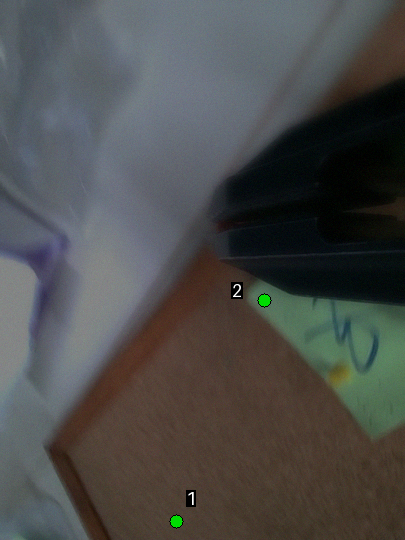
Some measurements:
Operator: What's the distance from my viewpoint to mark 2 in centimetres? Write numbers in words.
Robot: Sixteen centimetres.
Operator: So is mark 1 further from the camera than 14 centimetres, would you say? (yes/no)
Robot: Yes.
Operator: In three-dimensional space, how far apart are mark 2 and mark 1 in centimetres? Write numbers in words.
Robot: Fourteen centimetres.
